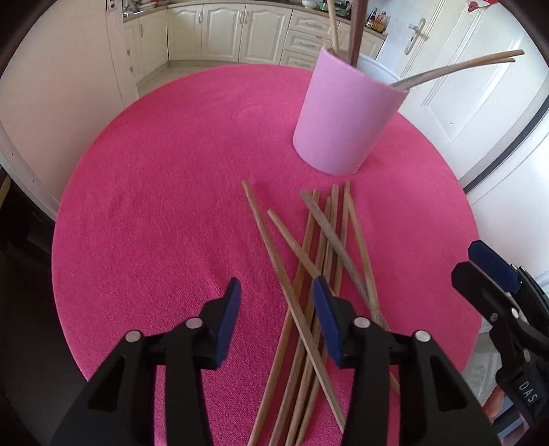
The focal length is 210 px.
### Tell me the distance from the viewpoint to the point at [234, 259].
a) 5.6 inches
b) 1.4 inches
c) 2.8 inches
a

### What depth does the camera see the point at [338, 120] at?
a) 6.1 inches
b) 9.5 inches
a

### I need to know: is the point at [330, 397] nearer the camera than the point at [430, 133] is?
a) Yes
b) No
a

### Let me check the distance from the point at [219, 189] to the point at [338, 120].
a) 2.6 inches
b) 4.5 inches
b

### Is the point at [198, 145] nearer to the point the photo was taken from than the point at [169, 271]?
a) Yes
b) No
b

